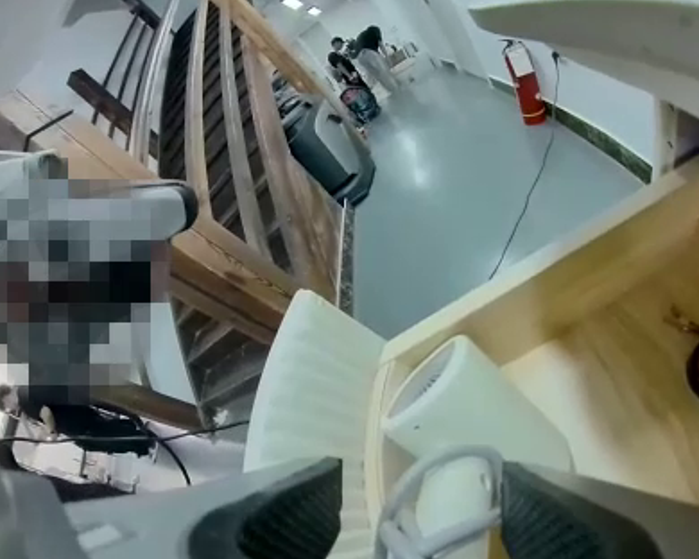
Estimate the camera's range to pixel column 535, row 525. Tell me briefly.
Around 43 mm.
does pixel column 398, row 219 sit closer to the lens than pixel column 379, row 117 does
yep
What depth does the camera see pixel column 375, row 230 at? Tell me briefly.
It's roughly 1728 mm from the lens.
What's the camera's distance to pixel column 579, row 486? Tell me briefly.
Around 41 mm.
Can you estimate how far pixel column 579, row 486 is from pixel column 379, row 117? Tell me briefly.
Just about 4167 mm.
